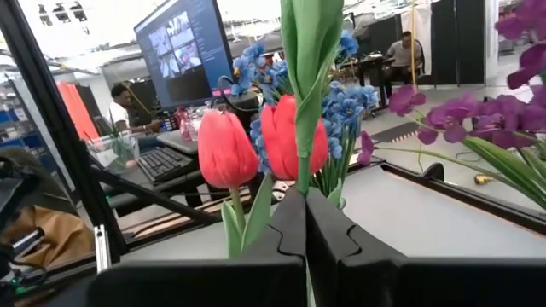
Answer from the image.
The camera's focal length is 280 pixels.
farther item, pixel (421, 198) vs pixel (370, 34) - pixel (370, 34)
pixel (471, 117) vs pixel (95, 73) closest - pixel (471, 117)
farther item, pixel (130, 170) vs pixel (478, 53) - pixel (478, 53)
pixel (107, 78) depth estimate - 416 cm
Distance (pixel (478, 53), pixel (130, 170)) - 553 cm
